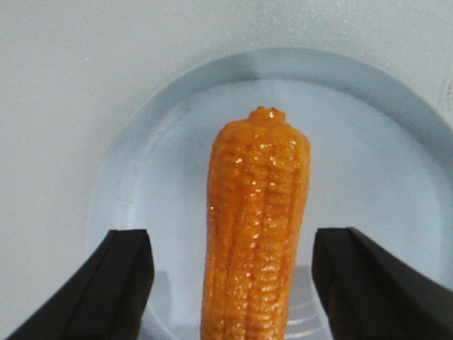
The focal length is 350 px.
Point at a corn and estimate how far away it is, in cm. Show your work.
Pixel: (258, 234)
Opposite edges: (208, 221), (301, 226)
Apparent size = √((301 - 208)² + (226 - 221)²) = 93 px
True size ≈ 3.6 cm
Depth = focal length · true size / apparent size = 350 · 3.6 / 93 = 13.5 cm
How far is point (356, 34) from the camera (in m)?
0.163
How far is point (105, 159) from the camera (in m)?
0.179
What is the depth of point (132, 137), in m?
0.179
